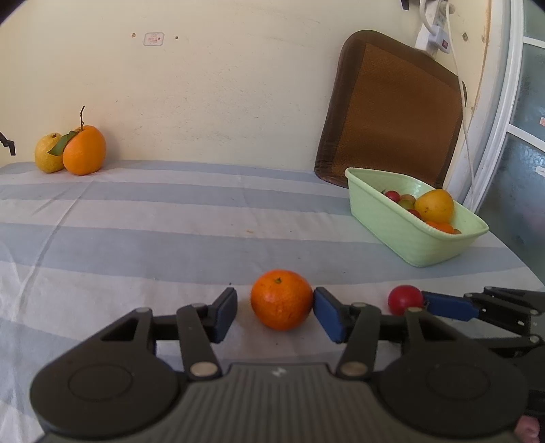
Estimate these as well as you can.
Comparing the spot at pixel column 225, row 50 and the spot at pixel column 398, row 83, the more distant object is the spot at pixel column 398, row 83.
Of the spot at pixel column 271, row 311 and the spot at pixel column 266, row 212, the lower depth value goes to the spot at pixel column 271, row 311.
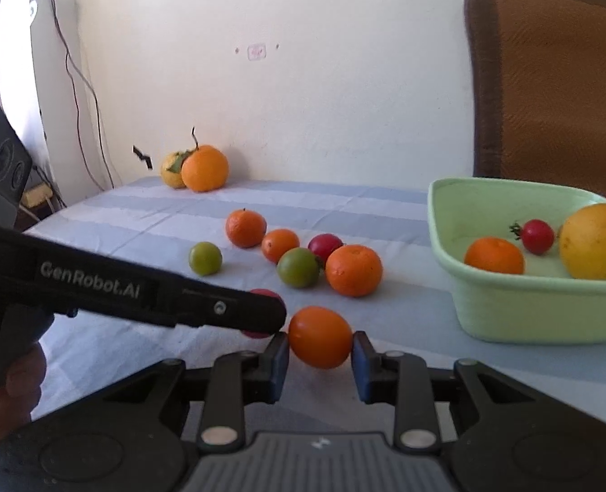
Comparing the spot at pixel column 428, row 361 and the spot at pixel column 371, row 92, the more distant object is the spot at pixel column 371, row 92.
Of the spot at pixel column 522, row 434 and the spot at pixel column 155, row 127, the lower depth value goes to the spot at pixel column 522, row 434.
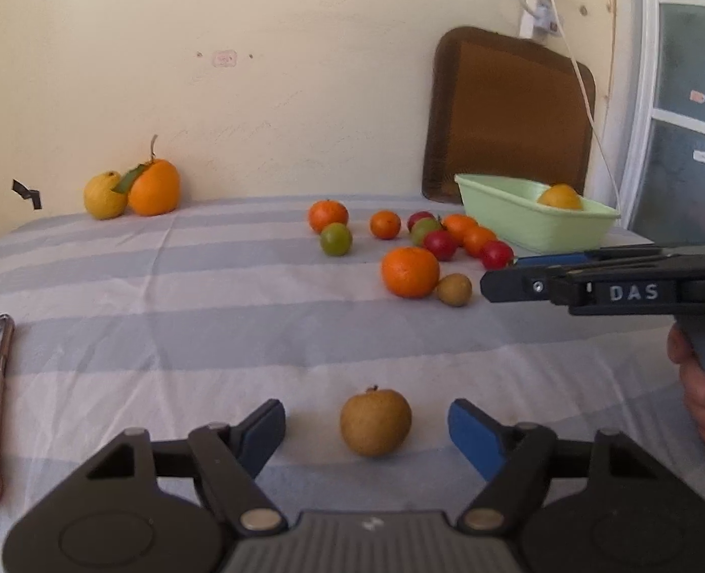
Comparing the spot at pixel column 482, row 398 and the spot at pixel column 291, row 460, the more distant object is the spot at pixel column 482, row 398.
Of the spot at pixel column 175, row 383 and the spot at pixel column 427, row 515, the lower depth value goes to the spot at pixel column 427, row 515.
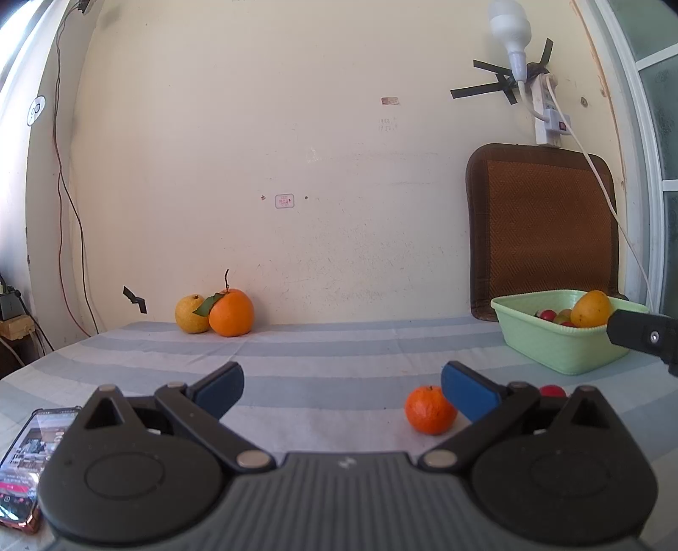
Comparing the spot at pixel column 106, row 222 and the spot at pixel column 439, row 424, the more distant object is the spot at pixel column 106, row 222.
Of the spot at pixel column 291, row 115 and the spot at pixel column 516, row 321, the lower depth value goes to the spot at pixel column 516, row 321.
